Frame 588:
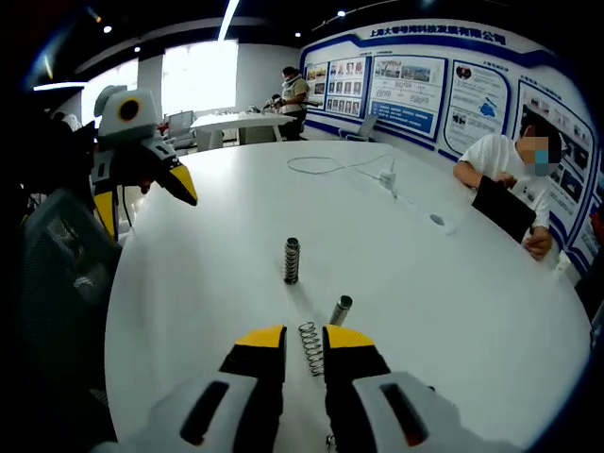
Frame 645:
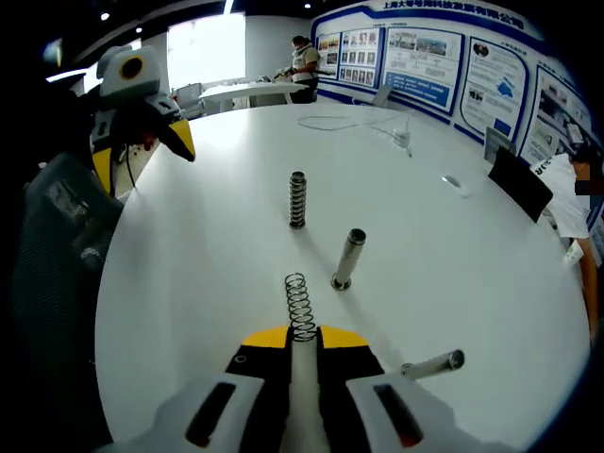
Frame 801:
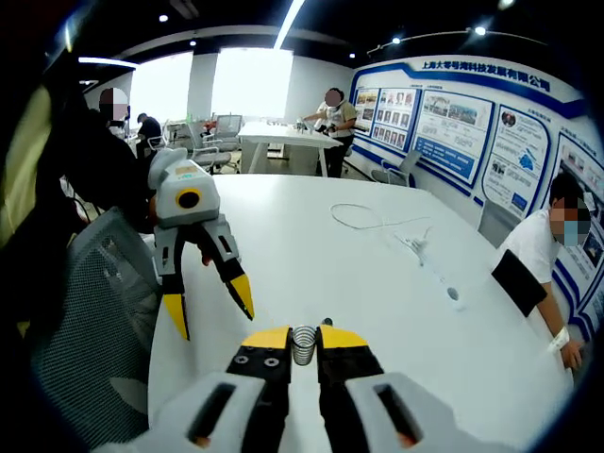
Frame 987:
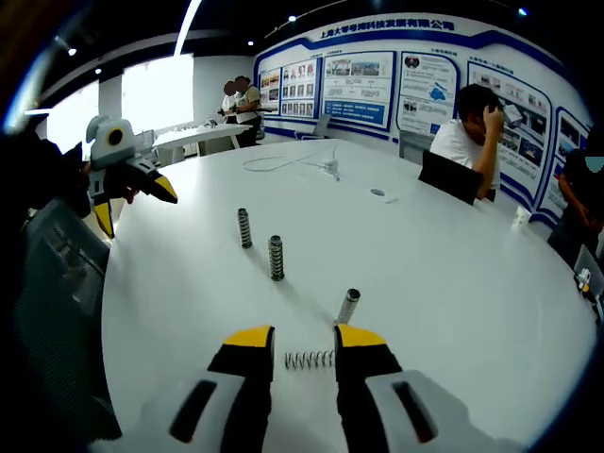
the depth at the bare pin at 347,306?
approximately 14.8 cm
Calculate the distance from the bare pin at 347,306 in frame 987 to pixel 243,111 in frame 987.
approximately 275.9 cm
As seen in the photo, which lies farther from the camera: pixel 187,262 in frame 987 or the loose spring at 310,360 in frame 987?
pixel 187,262 in frame 987
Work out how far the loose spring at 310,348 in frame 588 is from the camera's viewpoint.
approximately 15.7 cm
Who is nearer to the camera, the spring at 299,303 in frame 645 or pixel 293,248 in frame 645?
the spring at 299,303 in frame 645
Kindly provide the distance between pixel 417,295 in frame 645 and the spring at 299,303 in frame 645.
approximately 10.4 cm
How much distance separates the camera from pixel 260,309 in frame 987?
approximately 19.4 cm
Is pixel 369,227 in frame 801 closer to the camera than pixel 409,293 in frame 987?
no
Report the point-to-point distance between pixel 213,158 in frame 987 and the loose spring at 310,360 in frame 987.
approximately 80.2 cm
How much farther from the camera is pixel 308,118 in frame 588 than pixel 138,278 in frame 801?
371.1 cm
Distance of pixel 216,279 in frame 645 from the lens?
approximately 15.4 cm
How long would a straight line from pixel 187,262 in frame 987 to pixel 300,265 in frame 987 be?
approximately 15.8 cm
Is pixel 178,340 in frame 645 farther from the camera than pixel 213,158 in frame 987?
no
